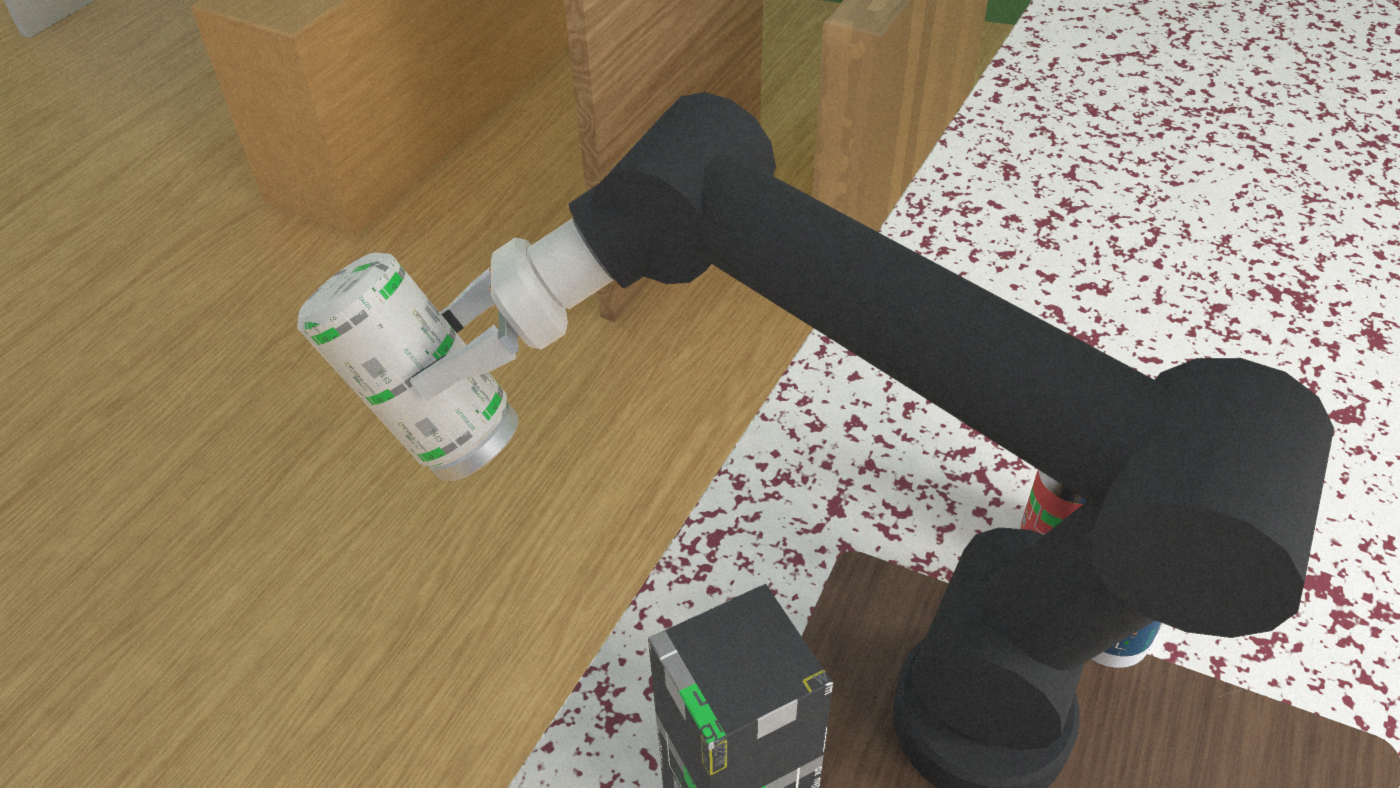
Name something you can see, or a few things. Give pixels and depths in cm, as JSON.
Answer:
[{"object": "jar", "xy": [394, 347], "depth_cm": 73.7}]

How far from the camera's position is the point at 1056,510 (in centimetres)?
79.3

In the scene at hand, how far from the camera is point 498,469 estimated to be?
5.845ft

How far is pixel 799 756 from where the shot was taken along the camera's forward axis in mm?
612

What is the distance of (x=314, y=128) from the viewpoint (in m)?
2.000

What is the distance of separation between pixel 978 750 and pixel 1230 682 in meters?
0.199

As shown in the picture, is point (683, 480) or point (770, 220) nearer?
point (770, 220)

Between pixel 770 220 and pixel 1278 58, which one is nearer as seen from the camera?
pixel 770 220

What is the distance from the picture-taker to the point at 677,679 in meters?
0.571

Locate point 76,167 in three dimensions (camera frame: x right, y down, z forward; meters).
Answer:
(-1.263, -0.459, 2.336)

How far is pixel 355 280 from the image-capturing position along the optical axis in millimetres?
734

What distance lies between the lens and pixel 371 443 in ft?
5.979

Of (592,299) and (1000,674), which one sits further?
(592,299)

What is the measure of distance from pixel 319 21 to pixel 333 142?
0.214m

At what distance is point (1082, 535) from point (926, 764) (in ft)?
0.740

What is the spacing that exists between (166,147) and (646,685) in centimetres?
204.1

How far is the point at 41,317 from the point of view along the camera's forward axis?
80.15 inches

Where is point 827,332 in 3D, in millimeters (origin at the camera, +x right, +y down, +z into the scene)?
(72, -35, 656)
